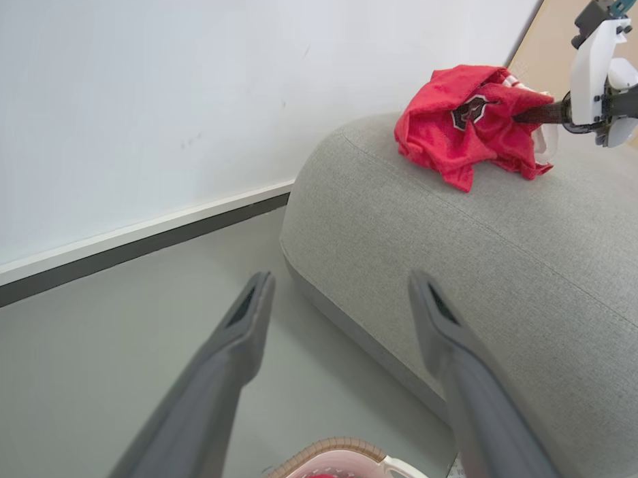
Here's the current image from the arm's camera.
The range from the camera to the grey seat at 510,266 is 343 mm.
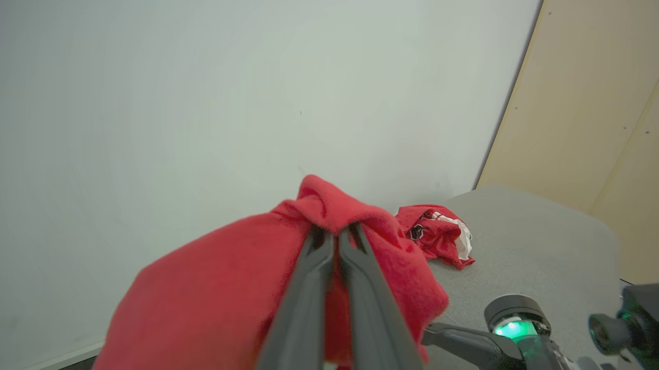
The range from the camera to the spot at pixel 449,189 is 1429 mm.
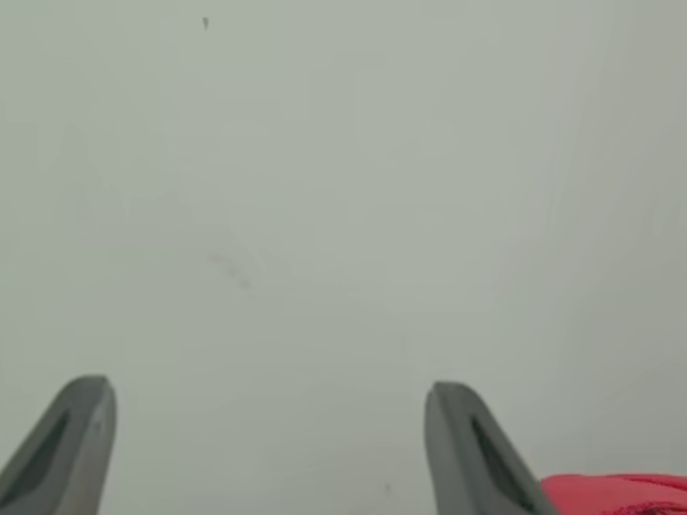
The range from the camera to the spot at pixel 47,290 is 526 mm.
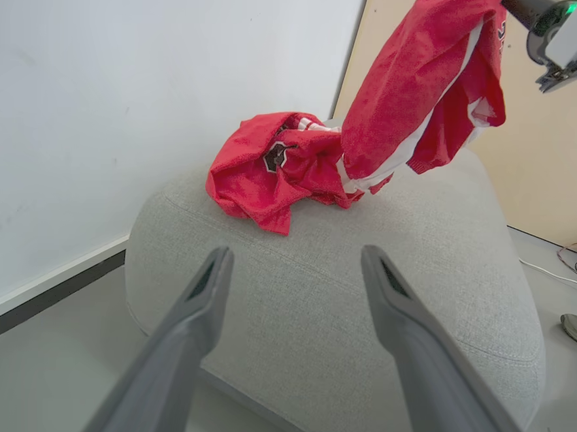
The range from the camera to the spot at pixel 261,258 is 372 mm.
